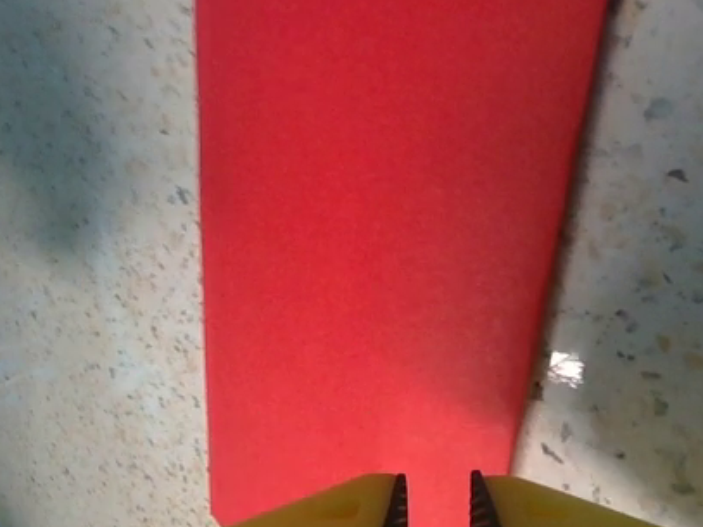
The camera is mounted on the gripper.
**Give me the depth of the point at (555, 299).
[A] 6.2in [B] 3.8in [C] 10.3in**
B

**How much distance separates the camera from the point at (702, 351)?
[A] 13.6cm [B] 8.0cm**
B

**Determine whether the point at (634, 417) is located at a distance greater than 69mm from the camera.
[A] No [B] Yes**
B

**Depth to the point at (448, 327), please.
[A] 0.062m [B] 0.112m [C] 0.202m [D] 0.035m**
B

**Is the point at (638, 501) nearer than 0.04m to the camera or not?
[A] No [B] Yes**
A

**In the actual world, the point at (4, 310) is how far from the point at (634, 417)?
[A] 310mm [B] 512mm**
A

